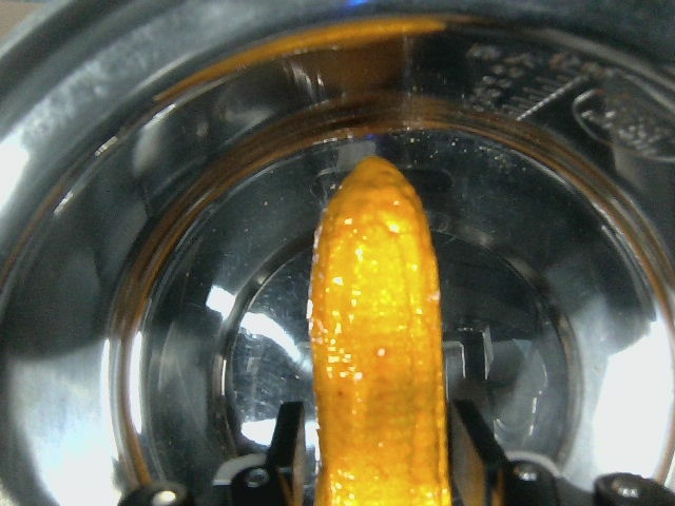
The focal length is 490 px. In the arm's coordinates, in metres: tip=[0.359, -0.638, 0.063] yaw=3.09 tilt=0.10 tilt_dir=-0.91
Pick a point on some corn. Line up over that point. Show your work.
Corn: pixel (373, 313)
Where the gripper would land: (376, 432)
Gap right in the picture ≈ -0.001 m
Gap up in the picture ≈ 0.044 m
Picture right, in the arm's axes = (cos(yaw), sin(yaw)) = (cos(3.09), sin(3.09)) = (-0.999, 0.052)
Picture up, in the arm's axes = (-sin(yaw), cos(yaw)) = (-0.052, -0.999)
Move = gap right · picture right + gap up · picture up = -0.001 · (-0.999, 0.052) + 0.044 · (-0.052, -0.999) = (-0.001, -0.044) m
Goal = tip + move = (0.359, -0.638) + (-0.001, -0.044) = (0.358, -0.682) m
Distance to move = √((-0.001)² + (-0.044)²) = 0.044 m
Already lined up (within 0.02 m)? 0.044 ≥ 0.02, so no
